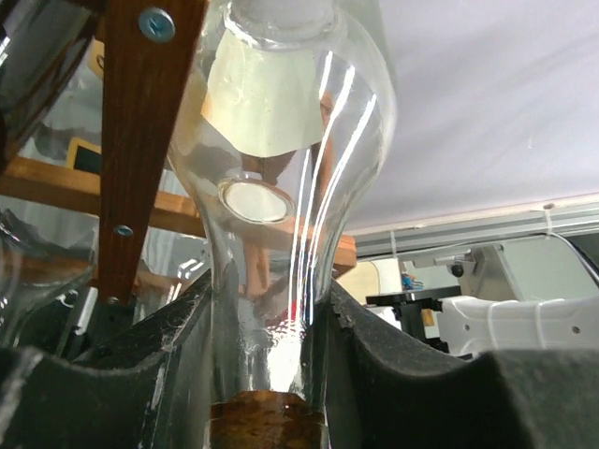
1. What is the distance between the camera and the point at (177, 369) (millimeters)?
69 millimeters
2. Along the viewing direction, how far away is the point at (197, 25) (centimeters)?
8.8 centimeters
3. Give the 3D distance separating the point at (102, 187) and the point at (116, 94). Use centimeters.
4.8 centimeters
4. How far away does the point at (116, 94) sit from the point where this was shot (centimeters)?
10.3 centimeters
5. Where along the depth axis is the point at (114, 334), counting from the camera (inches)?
13.9 inches
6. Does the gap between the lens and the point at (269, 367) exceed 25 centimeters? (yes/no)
no
